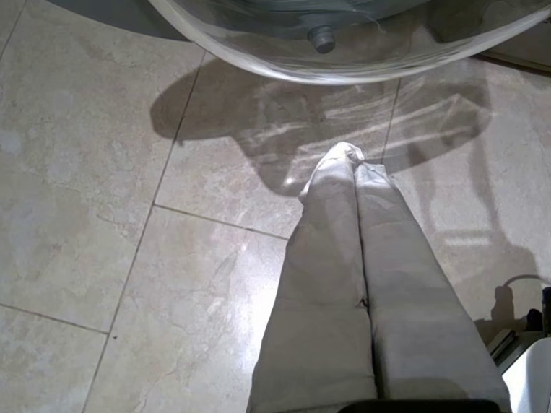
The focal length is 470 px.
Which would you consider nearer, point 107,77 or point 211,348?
point 211,348

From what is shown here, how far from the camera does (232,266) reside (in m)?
0.739

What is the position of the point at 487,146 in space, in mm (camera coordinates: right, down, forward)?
(350, -100, 753)

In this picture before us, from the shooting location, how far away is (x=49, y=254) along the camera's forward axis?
0.764m

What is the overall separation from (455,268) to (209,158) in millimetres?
429

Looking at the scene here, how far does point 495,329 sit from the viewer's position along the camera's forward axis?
0.693 metres

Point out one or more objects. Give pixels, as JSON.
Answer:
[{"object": "open door", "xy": [353, 4]}]

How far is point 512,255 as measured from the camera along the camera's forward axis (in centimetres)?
71.5

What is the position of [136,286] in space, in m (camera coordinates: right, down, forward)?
(-0.213, 0.122, 0.743)

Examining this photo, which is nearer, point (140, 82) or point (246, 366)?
point (246, 366)

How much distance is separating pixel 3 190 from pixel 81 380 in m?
0.330

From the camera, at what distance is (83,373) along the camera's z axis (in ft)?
2.368

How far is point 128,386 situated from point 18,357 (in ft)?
0.572

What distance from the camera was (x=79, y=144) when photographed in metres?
0.798

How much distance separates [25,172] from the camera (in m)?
0.797

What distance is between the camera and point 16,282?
75.9 cm

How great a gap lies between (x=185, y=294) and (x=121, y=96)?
1.153 feet
